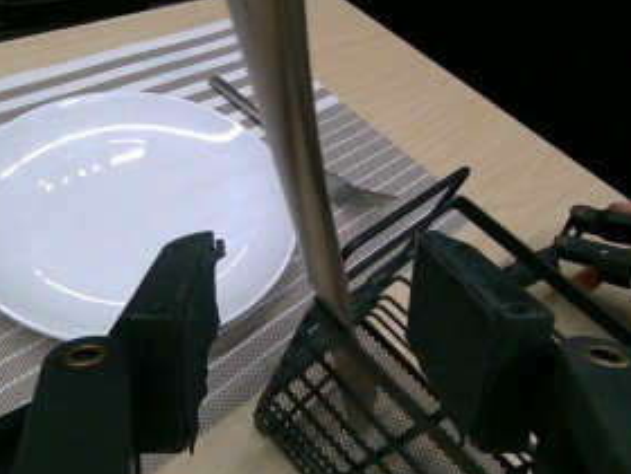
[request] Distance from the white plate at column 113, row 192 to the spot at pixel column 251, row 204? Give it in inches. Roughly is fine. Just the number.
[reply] 3
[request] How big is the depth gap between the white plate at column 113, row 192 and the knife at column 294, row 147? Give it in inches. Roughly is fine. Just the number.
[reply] 8
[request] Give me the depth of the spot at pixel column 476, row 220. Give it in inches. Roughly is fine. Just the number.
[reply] 7
